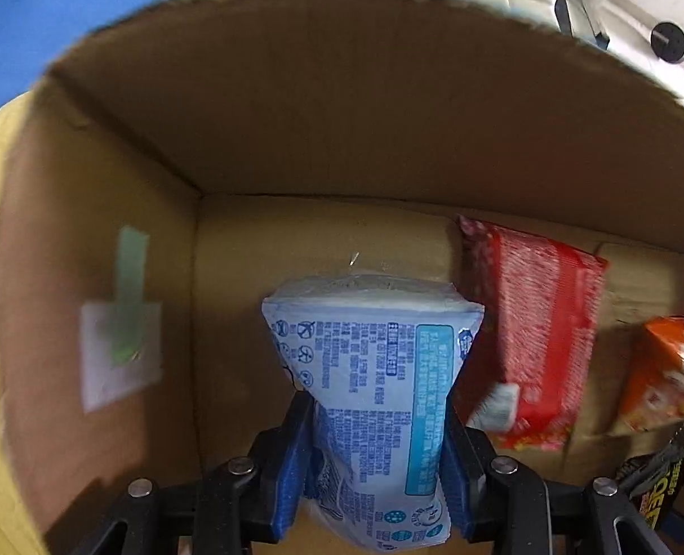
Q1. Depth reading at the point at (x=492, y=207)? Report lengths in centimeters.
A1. Approx. 13.6 centimeters

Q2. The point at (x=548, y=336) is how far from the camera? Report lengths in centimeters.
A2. Approx. 11.3 centimeters

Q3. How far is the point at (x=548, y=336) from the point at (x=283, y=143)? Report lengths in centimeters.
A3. Approx. 11.6 centimeters

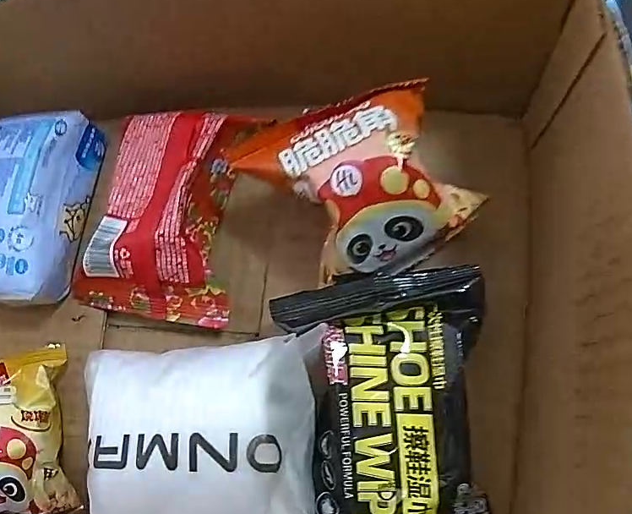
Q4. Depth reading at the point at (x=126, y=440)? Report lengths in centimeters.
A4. Approx. 16.2 centimeters

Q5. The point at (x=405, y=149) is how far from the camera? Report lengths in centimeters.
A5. Approx. 17.8 centimeters

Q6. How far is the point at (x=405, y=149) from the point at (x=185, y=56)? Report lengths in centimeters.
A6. Approx. 11.0 centimeters

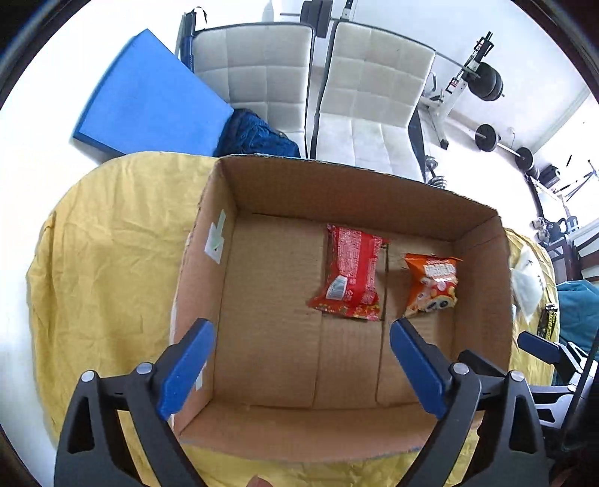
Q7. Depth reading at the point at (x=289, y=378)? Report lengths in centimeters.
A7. Approx. 22.5 centimeters

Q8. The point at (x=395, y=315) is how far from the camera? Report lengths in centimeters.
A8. Approx. 25.6 centimeters

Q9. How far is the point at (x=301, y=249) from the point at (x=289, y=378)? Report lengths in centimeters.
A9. Approx. 14.8 centimeters

